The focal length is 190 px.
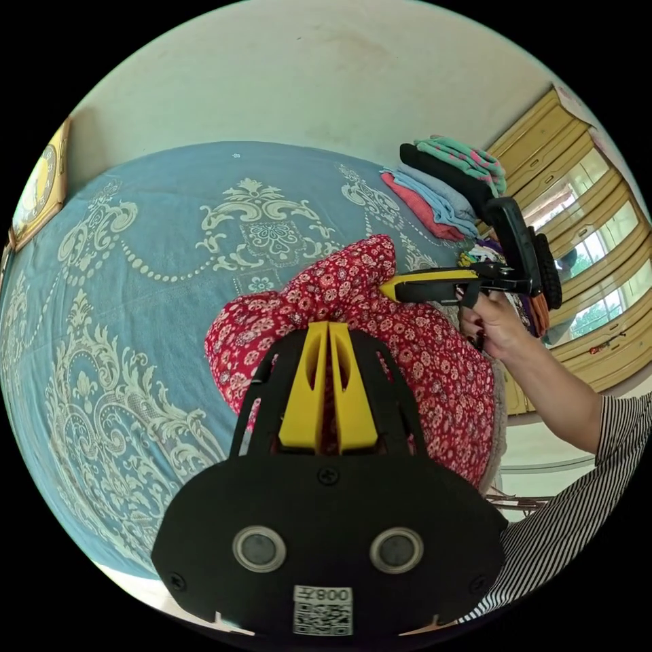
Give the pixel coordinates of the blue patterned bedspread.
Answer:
(136,272)

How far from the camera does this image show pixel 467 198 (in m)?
0.485

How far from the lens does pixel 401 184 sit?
2.064 feet

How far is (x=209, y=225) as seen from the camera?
0.985ft

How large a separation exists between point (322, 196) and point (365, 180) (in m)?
0.302

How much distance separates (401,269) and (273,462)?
0.508m

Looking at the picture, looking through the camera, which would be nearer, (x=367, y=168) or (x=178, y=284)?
(x=178, y=284)

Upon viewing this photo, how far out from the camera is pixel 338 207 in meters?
0.470

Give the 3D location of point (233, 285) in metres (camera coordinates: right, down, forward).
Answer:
(-0.157, -0.078, 0.289)

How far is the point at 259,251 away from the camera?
0.328 metres

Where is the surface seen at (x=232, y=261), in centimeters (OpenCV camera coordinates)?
(-16.9, -12.5, 30.0)

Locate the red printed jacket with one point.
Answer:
(428,360)

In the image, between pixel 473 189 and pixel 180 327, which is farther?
pixel 473 189

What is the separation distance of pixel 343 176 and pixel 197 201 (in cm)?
50.7

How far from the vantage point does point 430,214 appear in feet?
1.953

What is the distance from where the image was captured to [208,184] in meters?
0.325

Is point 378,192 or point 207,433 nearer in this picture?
point 207,433

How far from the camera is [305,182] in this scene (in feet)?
1.502

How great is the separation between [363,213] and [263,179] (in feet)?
0.987
